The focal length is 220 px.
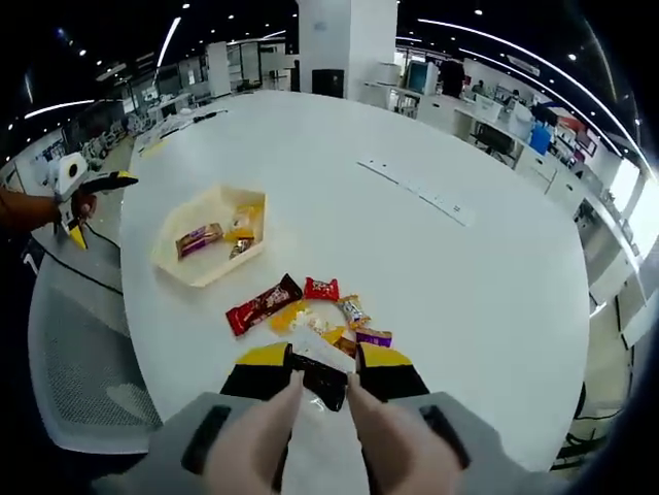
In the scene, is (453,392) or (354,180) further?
(354,180)

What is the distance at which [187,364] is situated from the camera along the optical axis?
195 millimetres

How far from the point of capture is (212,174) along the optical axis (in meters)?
0.46

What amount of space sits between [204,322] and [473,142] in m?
3.51

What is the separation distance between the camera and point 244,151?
1.784 ft

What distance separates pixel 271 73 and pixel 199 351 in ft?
23.08

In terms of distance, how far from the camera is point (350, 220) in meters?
0.36

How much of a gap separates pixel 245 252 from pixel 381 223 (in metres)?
0.22

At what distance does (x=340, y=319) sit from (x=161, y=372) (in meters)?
0.24

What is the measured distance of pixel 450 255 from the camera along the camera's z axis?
310 millimetres

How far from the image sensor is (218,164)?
0.50 meters

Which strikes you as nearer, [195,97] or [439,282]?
[439,282]

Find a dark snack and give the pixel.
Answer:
(319, 377)

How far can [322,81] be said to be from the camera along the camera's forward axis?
2.15 metres

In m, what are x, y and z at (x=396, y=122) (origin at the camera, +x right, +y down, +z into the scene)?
(0.296, -0.536, 0.771)

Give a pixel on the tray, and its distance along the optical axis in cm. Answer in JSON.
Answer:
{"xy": [193, 273], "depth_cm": 27.5}

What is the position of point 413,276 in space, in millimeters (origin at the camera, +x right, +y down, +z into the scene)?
(121, 39, 285)

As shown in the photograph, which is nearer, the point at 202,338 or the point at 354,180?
the point at 202,338

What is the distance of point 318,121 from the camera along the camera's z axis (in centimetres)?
71.9
